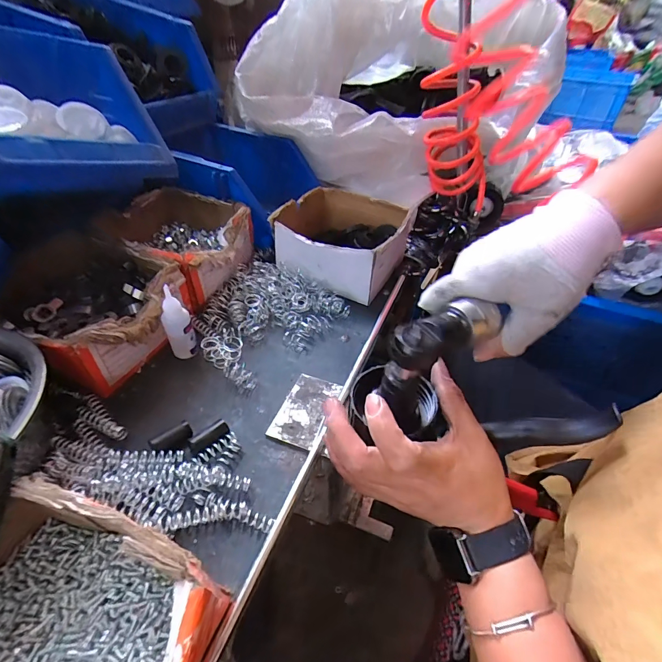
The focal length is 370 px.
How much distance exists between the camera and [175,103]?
1.588 feet

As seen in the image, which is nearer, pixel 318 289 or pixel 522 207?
pixel 318 289

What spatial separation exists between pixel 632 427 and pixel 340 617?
26.37 inches

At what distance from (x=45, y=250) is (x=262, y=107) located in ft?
0.996

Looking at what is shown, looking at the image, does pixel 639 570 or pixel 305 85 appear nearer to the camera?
pixel 639 570

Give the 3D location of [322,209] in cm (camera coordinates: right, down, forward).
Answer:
(-1.1, -16.4, 49.5)

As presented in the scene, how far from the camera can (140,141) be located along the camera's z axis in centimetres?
39.2

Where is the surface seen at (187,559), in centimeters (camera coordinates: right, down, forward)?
(-7.2, 11.5, 18.4)

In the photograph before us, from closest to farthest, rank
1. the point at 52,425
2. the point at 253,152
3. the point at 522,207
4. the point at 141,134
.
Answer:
the point at 52,425, the point at 141,134, the point at 253,152, the point at 522,207

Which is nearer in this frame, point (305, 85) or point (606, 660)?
point (606, 660)

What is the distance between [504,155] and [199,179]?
37.7 centimetres

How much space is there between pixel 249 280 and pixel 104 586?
0.309 meters

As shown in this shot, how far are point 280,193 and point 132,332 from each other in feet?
1.186

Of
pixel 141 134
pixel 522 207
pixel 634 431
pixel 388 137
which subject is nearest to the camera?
pixel 634 431

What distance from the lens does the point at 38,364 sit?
27.5 cm

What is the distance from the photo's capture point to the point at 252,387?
0.352m

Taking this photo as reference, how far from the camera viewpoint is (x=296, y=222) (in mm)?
474

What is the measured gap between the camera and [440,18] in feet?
1.128

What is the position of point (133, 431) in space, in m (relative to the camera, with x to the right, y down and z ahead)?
(-0.168, 0.086, 0.312)

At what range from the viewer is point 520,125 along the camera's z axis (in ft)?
1.362

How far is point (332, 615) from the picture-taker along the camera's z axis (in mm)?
690

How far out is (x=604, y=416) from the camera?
0.822 ft

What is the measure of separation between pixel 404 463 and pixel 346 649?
0.644 m
